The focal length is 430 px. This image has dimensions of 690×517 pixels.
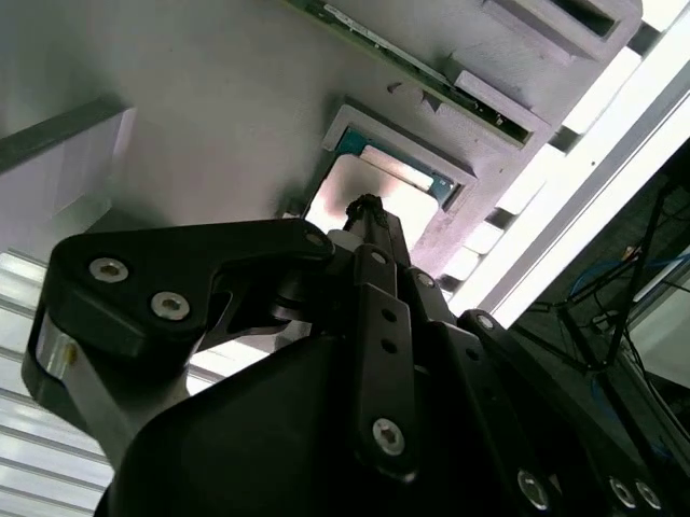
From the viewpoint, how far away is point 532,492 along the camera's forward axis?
6.6cm

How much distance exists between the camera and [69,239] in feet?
0.25

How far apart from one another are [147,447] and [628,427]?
3.220ft

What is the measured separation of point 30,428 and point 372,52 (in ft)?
1.05

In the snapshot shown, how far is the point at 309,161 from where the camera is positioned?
0.17 metres

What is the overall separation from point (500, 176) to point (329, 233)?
7.7cm

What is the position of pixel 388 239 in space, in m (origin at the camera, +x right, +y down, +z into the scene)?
(0.015, -0.005, 0.146)

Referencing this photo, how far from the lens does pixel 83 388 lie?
0.07 m

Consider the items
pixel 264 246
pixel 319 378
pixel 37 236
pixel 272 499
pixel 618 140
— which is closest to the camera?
pixel 272 499

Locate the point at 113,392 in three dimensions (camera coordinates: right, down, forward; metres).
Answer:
(-0.037, 0.022, 0.068)

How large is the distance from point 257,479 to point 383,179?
0.382ft

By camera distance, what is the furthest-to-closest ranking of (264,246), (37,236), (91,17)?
(37,236) > (91,17) > (264,246)

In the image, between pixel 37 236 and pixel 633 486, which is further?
pixel 37 236

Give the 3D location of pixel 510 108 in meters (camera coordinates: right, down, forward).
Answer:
(0.052, -0.046, 0.133)

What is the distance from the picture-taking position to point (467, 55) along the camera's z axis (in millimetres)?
147

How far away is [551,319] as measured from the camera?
121.1cm

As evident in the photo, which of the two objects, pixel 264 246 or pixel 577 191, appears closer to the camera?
pixel 264 246

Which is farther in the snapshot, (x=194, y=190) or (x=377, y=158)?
(x=194, y=190)

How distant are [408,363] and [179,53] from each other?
0.13 meters

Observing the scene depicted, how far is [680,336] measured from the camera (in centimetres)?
113.7

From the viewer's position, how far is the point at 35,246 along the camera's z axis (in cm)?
20.0

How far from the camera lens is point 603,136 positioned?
0.542ft

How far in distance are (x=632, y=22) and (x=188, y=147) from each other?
6.03 inches
